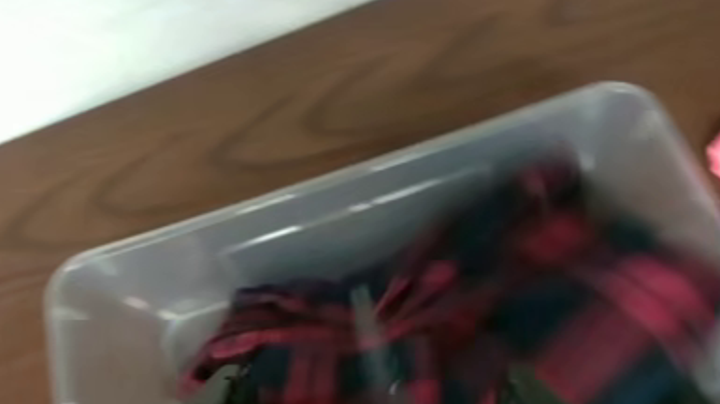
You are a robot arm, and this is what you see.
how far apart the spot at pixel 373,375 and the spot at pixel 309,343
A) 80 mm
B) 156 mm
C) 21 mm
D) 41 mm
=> D
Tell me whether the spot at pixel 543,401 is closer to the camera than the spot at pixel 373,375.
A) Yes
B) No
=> A
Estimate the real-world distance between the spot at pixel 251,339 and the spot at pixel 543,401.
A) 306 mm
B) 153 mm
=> A
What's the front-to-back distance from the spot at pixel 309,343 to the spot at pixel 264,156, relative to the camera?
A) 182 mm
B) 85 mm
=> A
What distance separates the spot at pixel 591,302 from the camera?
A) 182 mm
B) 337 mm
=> B
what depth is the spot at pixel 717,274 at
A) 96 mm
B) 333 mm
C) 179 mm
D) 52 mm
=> B
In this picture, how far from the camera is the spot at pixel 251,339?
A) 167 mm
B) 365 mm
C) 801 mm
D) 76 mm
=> B
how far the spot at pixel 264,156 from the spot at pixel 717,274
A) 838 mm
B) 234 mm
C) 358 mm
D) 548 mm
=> C
